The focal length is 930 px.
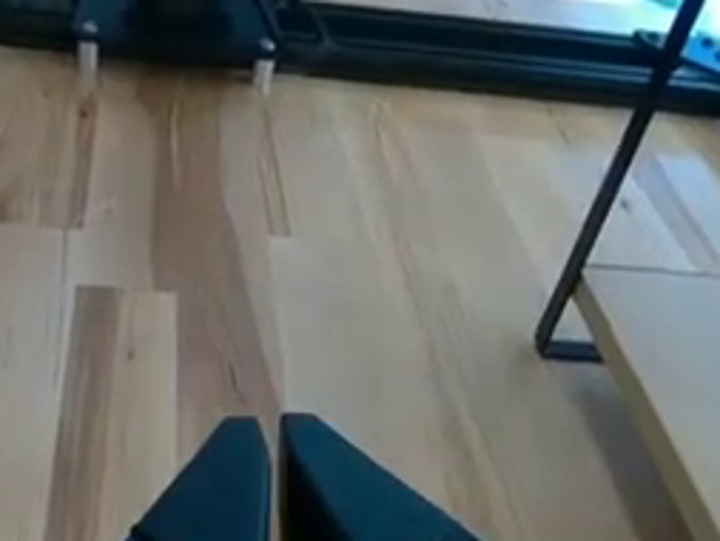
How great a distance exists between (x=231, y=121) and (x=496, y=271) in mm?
173

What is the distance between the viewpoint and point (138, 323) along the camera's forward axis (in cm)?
38.0

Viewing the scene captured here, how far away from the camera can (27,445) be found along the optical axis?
31.6 cm

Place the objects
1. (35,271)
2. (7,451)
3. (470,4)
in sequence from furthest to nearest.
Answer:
(470,4)
(35,271)
(7,451)

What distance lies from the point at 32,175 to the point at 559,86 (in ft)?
1.156

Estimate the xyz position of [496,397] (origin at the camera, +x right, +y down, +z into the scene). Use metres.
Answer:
(0.054, 0.053, 0.399)

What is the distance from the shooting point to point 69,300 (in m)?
0.381

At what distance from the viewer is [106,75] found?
0.540m

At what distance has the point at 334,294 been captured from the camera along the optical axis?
42.8 cm

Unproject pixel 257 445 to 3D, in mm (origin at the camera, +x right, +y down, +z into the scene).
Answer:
(-11, 18, 94)

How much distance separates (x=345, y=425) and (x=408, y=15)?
0.375m

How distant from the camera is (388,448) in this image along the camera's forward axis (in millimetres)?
360

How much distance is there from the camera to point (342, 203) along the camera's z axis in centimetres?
48.7

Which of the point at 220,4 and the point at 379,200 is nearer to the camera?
the point at 379,200

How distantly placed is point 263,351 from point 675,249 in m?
0.249

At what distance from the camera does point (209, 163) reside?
489 millimetres

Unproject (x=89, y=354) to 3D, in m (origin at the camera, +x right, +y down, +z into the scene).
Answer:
(-0.109, 0.034, 0.360)

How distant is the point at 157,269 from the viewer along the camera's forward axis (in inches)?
16.16

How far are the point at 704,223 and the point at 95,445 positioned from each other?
0.370 meters

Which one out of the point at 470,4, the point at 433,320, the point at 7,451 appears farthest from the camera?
the point at 470,4

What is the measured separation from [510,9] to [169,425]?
1.665 feet

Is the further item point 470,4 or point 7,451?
point 470,4

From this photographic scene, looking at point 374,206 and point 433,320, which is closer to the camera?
point 433,320
